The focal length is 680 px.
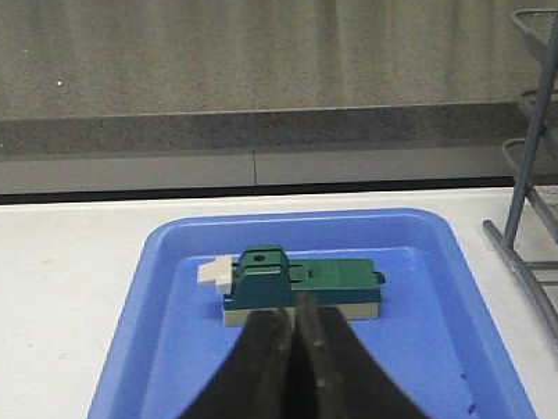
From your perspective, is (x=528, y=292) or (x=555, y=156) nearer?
(x=555, y=156)

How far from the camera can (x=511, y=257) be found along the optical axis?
556 millimetres

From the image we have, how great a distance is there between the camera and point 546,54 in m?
0.47

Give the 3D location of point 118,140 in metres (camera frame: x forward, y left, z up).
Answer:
(0.678, 0.159, 0.068)

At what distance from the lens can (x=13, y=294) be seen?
1.885 feet

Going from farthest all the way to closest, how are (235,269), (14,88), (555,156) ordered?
1. (14,88)
2. (235,269)
3. (555,156)

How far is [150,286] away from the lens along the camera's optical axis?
20.91 inches

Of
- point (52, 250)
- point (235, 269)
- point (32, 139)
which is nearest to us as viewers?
point (235, 269)

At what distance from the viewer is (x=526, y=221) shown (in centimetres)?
62.8

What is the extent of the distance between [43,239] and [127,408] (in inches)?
10.63

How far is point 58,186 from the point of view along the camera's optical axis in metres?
0.71

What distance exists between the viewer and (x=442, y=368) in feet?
1.53

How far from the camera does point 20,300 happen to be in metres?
0.57

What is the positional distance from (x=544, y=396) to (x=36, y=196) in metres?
0.52

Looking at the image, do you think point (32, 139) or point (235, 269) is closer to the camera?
point (235, 269)

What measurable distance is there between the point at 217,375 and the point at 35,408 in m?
0.41

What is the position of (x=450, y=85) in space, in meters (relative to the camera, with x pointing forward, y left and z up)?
(0.695, -0.176, 0.128)

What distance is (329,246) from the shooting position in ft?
1.98

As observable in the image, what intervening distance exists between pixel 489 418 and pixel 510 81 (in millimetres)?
401

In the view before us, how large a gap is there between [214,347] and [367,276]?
12.5 centimetres

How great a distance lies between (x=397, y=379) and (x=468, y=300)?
0.08 m

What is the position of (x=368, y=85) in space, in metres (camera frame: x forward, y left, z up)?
(0.707, -0.094, 0.130)

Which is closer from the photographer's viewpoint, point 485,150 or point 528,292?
point 528,292
